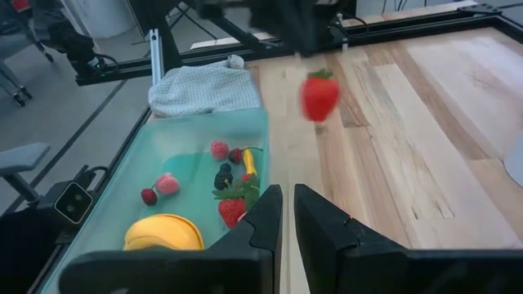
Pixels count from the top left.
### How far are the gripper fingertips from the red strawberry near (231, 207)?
The distance separating the red strawberry near (231, 207) from the fingertips is 156 mm.

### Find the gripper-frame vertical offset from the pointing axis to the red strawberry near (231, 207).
The gripper's vertical error to the red strawberry near (231, 207), expressed in its own frame, is 87 mm down.

